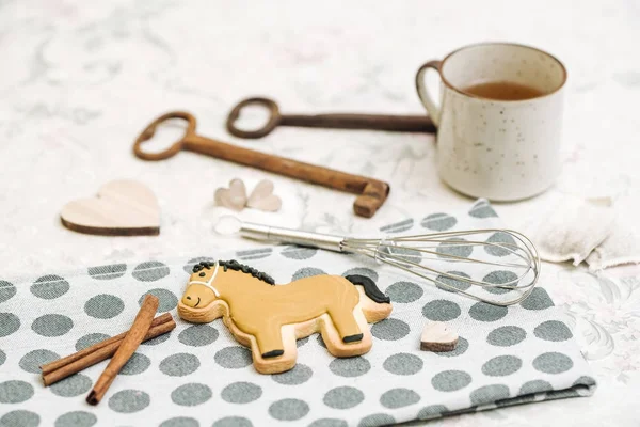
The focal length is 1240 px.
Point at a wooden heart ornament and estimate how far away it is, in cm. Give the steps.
Location: (115, 211)
Edges: (60, 216), (159, 208)
Apparent size = √((159 − 60)² + (216 − 208)²) = 99 px
Physical size ≈ 5.9 cm
Depth = focal length × physical size / apparent size = 1240 × 5.9 / 99 = 73.9 cm
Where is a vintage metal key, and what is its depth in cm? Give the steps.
Location: (268, 162)
Edges: (144, 130), (385, 196)
Apparent size = √((385 − 144)² + (196 − 130)²) = 250 px
Physical size ≈ 15.5 cm
Depth = focal length × physical size / apparent size = 1240 × 15.5 / 250 = 76.9 cm
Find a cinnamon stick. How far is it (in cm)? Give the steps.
Location: (99, 352)
Edges: (43, 377), (173, 319)
Apparent size = √((173 − 43)² + (377 − 319)²) = 142 px
Physical size ≈ 7.2 cm
Depth = focal length × physical size / apparent size = 1240 × 7.2 / 142 = 62.9 cm
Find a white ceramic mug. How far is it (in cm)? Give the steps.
Location: (494, 124)
Edges: (485, 43), (509, 200)
Apparent size = √((509 − 485)² + (200 − 43)²) = 159 px
Physical size ≈ 9.4 cm
Depth = focal length × physical size / apparent size = 1240 × 9.4 / 159 = 73.3 cm
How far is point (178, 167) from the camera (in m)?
0.791
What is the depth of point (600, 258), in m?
0.695
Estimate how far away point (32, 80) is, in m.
0.890
